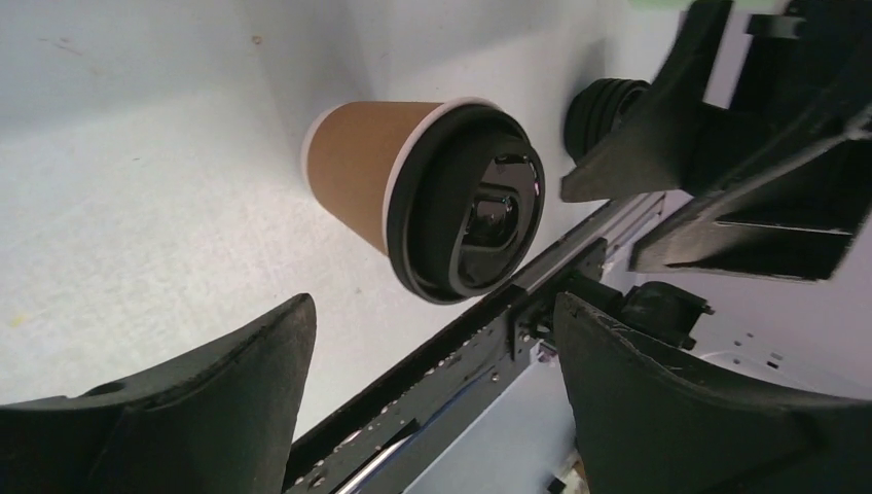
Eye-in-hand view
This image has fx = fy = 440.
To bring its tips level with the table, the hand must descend 5.1 inches.
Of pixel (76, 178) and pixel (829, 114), pixel (76, 178) is lower.
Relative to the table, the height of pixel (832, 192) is 8.3 inches.
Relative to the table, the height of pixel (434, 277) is 4.2 inches.
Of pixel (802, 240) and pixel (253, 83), pixel (802, 240) is higher.
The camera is 8.6 inches above the table.
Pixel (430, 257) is 4.2 inches above the table.
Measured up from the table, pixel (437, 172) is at 4.0 inches.
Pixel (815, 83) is 7.5 inches above the table.
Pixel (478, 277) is 4.4 inches above the table.
